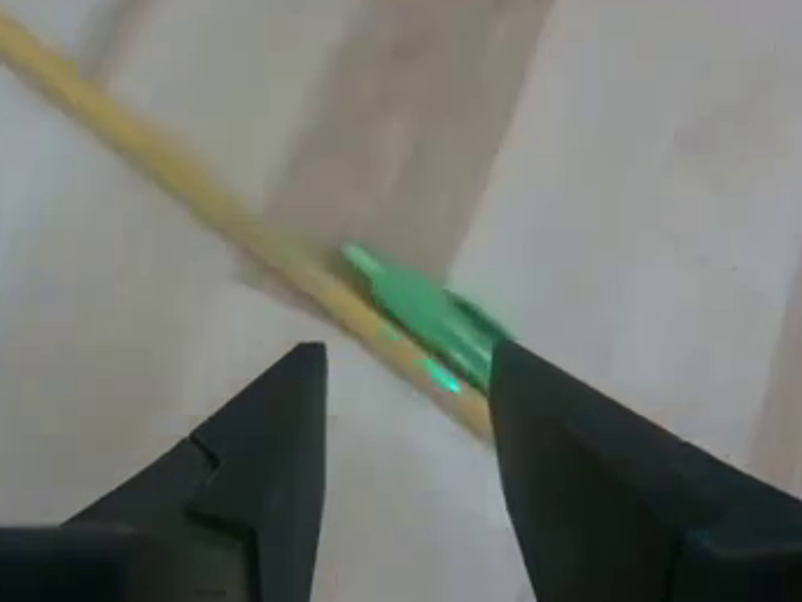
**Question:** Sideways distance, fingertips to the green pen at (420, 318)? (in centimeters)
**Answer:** right by 0.7 centimeters

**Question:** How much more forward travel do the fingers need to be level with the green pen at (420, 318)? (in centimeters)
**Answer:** 5.5 centimeters

